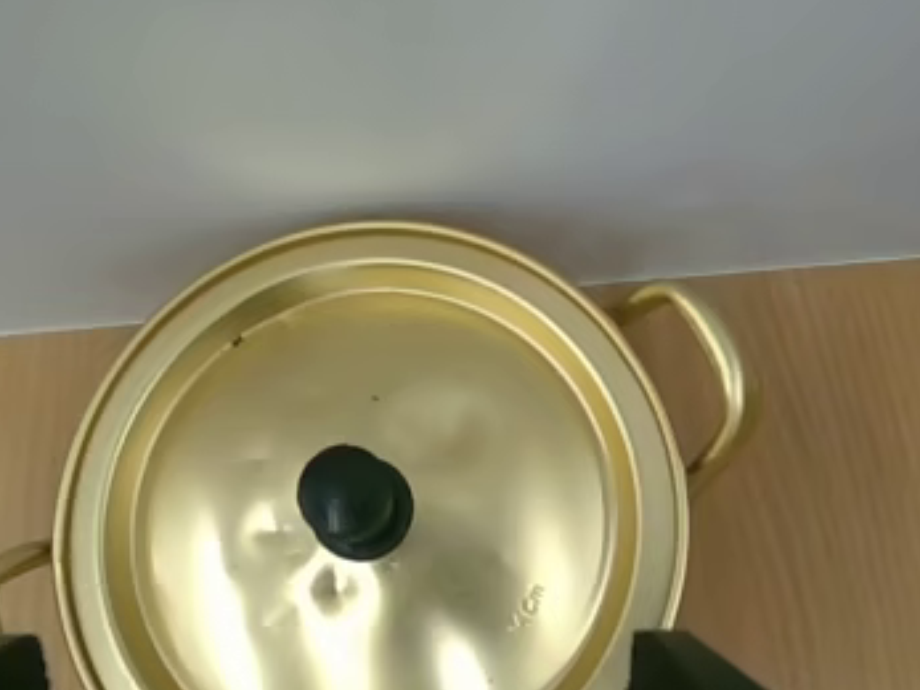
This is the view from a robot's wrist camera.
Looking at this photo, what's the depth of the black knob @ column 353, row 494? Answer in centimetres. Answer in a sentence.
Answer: The range from the camera to the black knob @ column 353, row 494 is 26.0 centimetres.
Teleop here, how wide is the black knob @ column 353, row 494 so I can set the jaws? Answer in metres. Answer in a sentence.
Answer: Width-wise, the black knob @ column 353, row 494 comes in at 0.031 metres.
